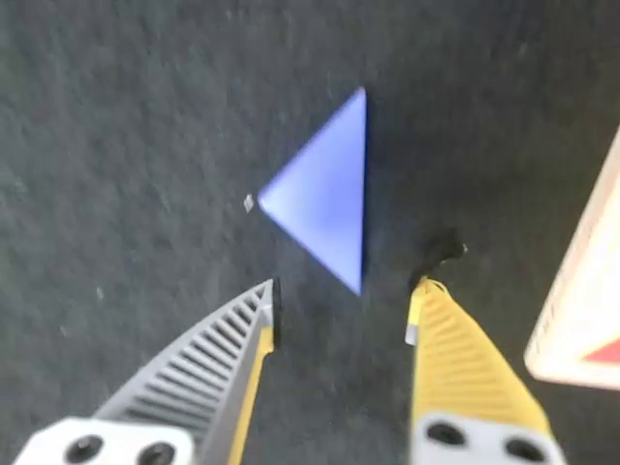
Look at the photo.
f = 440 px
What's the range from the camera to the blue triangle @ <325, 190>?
14.5 cm.
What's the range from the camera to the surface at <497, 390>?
8.7 cm.
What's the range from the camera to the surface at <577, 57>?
13.0 cm.
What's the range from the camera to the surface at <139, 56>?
12.9 cm.
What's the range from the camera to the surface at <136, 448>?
7.0 cm.
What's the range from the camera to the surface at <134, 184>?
14.5 cm.
